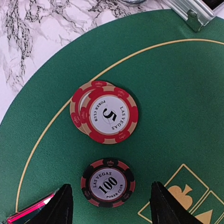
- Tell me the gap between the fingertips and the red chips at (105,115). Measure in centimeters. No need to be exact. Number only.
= 5
